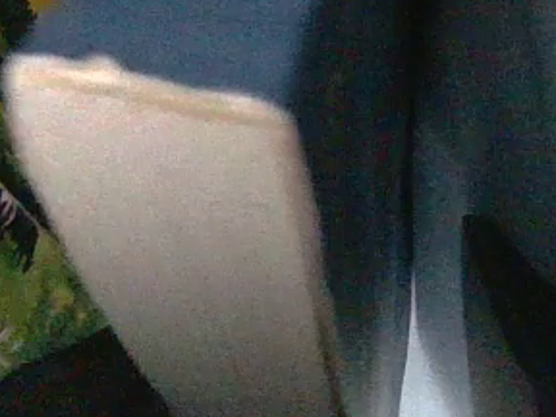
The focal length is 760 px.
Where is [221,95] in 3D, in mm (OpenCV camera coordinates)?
(-4, -7, 50)

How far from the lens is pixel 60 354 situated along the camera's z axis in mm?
88

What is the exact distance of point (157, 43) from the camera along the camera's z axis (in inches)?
2.05

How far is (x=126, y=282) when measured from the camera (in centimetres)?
6.6

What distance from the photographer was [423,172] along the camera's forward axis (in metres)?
0.14

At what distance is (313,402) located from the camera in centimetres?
7.8

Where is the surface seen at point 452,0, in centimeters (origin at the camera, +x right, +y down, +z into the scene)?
(3.1, -3.7, 12.8)

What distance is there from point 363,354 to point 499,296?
0.069ft

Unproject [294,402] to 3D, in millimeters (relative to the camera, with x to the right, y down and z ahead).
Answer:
(2, 19, 78)

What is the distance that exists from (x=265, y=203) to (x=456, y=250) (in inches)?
3.58

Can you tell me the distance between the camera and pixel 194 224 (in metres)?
0.06

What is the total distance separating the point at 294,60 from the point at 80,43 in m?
0.01

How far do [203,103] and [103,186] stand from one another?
0.01m

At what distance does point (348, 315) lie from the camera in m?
0.08

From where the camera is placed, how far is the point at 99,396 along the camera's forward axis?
7.0cm

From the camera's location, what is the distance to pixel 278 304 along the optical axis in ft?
0.21
